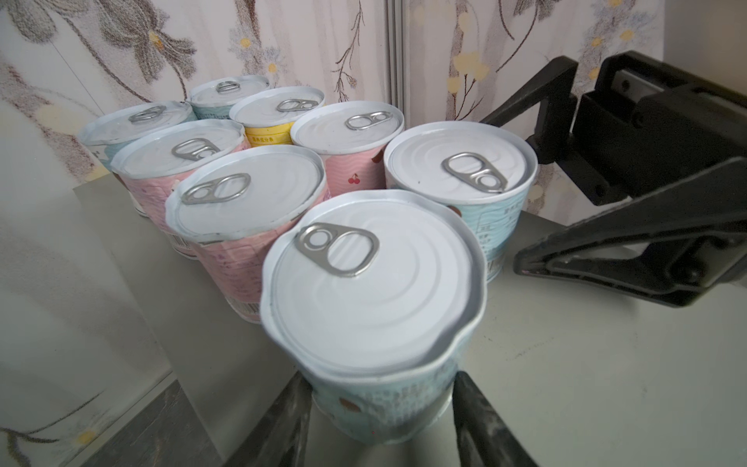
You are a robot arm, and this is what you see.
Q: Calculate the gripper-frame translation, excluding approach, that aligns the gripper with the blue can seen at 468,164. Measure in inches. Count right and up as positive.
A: (1.7, 2.3)
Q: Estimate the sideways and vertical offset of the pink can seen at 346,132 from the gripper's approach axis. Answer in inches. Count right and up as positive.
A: (-0.8, 2.6)
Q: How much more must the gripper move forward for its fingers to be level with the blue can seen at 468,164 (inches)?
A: 2.6
